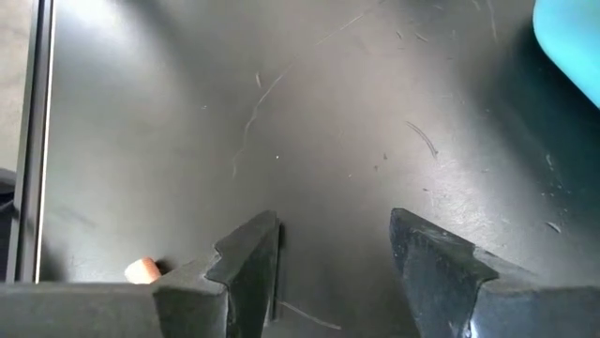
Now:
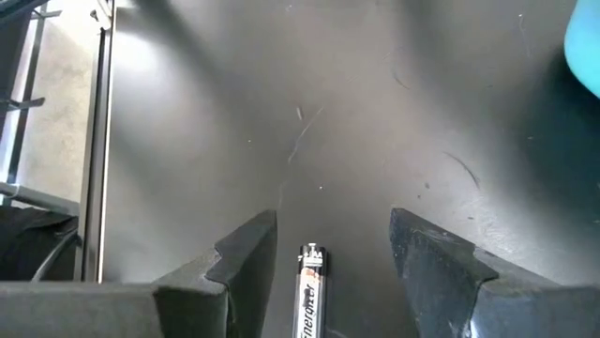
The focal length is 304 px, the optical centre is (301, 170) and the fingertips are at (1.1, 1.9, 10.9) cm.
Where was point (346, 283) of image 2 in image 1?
[300, 255]
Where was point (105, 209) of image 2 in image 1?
[45, 178]
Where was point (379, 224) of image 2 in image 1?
[335, 196]
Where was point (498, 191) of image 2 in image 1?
[454, 163]
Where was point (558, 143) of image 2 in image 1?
[515, 116]
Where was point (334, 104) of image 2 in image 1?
[295, 70]
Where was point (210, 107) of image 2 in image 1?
[167, 70]
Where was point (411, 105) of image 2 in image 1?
[374, 74]
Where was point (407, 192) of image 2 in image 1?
[364, 162]
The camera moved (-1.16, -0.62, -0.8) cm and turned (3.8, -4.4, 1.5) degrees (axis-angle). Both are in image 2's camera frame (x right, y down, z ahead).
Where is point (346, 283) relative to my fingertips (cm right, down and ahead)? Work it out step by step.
Same point in image 1: (300, 255)
Lens distortion: small
Corrected for the turn = (300, 255) rotated by (-3.8, 4.4, -1.5) degrees = (326, 277)
Disparity in x = 326 - 346 = -20 px
Pixels from centre = 326 - 301 = 25 px
Depth = (focal length × move right - pixels from centre × move ahead) / disparity = (304 × (-1.16) - 25 × (-0.8)) / (-20) = (-352.64 - (-20)) / (-20) = -332.64 / (-20) = 16.6 cm
Right of the camera = (x - centre x) × depth / focal length = (346 - 301) × 16.6 / 304 = 2.5 cm
Down from the camera = (y - centre y) × depth / focal length = (283 - 170) × 16.6 / 304 = 6.2 cm
Offset = (right, down, depth) - fingertips = (2.5, 6.2, 16.6) - (1.1, 1.9, 10.9) = (1.4, 4.3, 5.7) cm
Between the fingers? no
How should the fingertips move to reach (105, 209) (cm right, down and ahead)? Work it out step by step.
Same point in image 1: (45, 178)
Lens distortion: small
Corrected for the turn = (45, 178) rotated by (-3.8, 4.4, -1.5) degrees = (82, 203)
Disparity in x = 82 - 105 = -23 px
Pixels from centre = 82 - 301 = -219 px
Depth = (focal length × move right - pixels from centre × move ahead) / disparity = (304 × (-1.16) - (-219) × (-0.8)) / (-23) = (-352.64 - 175.2) / (-23) = -527.84 / (-23) = 22.9 cm
Right of the camera ≈ -14.9 cm
Down from the camera ≈ 3.0 cm
Offset = (right, down, depth) - fingertips = (-14.9, 3.0, 22.9) - (1.1, 1.9, 10.9) = (-16.0, 1.1, 12.0) cm
Between the fingers? no
